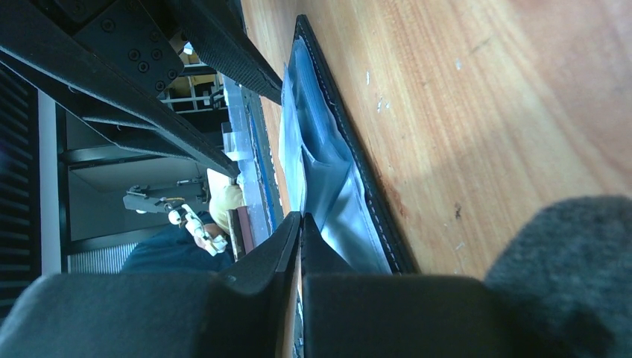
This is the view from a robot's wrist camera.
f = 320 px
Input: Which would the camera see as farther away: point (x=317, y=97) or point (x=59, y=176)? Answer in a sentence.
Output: That's point (x=59, y=176).
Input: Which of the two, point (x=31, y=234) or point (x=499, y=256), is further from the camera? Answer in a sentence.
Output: That would be point (x=31, y=234).
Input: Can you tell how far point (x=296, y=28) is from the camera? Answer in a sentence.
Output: It's roughly 15.4 centimetres from the lens.
